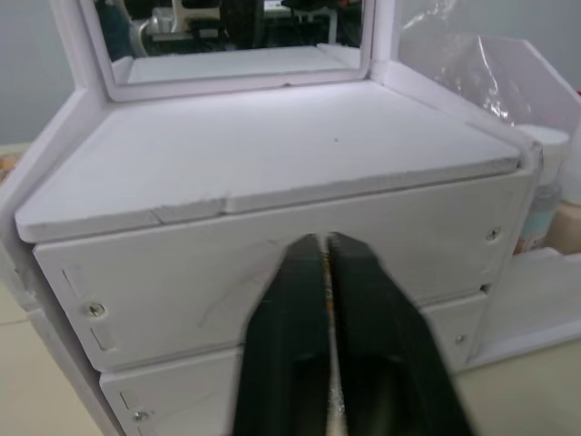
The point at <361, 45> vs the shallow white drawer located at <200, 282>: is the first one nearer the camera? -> no
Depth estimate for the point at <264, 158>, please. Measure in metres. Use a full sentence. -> The camera sees the point at <264, 158> at a depth of 0.120 m.
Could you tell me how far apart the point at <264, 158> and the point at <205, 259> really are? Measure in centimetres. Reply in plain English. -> Straight-line distance, the point at <264, 158> to the point at <205, 259>: 4.0 cm.
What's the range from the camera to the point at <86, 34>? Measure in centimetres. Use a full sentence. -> The camera is separated from the point at <86, 34> by 16.6 cm.
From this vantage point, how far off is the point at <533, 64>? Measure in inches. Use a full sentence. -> The point at <533, 64> lies at roughly 9.2 in from the camera.
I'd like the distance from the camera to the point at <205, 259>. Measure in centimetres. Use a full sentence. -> The estimated depth of the point at <205, 259> from the camera is 10.1 cm.
